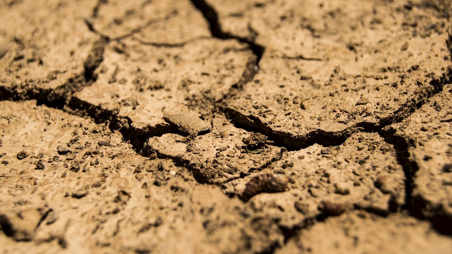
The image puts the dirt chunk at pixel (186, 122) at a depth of 19.8 centimetres.
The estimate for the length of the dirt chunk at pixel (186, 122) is 2.5 centimetres.
